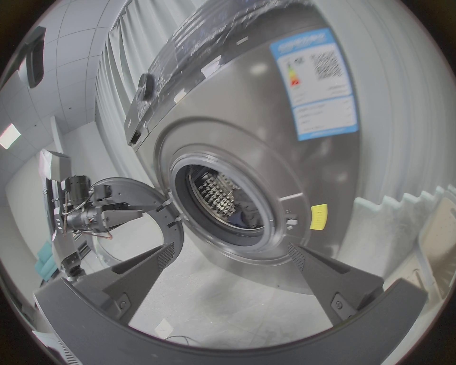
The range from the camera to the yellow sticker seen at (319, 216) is 15.7cm.
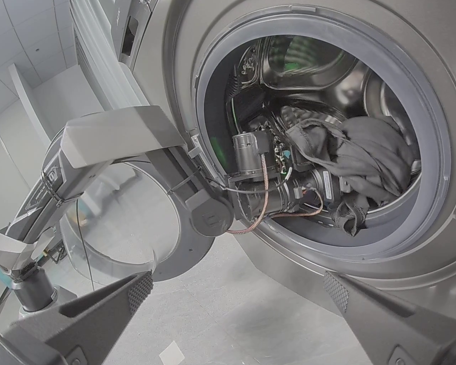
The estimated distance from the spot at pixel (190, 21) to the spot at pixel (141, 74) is 19.7cm.
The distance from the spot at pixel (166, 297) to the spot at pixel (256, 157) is 79.8cm.
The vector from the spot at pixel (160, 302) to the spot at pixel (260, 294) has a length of 46.3cm.
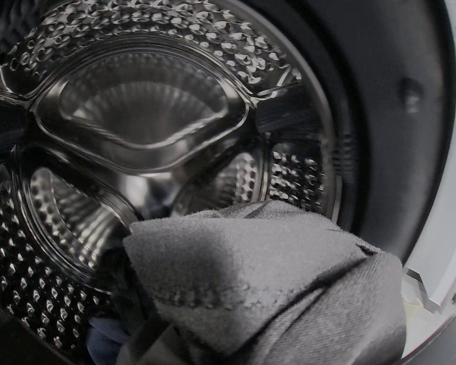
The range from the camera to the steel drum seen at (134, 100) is 21.9cm.
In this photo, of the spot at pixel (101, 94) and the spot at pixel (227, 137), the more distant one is the spot at pixel (227, 137).
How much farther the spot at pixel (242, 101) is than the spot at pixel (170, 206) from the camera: 5.2cm.
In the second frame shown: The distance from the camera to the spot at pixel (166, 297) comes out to 72.7cm.
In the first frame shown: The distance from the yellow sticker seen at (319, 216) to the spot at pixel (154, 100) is 35.2cm.
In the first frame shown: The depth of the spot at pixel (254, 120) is 14.0cm.
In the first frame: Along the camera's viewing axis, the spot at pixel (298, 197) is 16.6cm out.
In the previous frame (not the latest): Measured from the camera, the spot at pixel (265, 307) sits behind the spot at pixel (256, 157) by 27.3cm.
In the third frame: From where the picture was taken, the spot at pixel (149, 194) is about 23.8cm away.
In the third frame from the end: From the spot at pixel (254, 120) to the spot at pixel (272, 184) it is 9.7cm.
